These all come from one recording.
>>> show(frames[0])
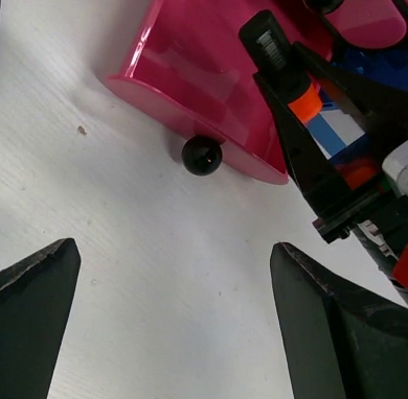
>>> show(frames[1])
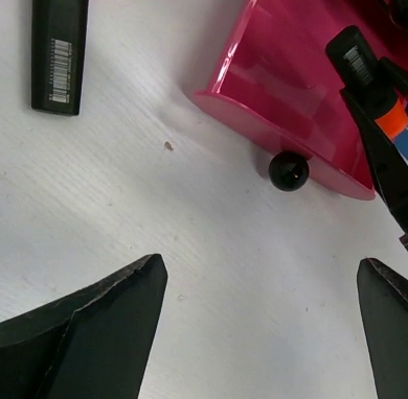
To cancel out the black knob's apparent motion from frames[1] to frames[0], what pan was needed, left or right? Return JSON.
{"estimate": "left"}

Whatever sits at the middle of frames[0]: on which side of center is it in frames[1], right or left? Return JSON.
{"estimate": "right"}

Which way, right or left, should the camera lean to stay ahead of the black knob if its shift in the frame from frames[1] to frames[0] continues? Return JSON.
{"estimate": "left"}

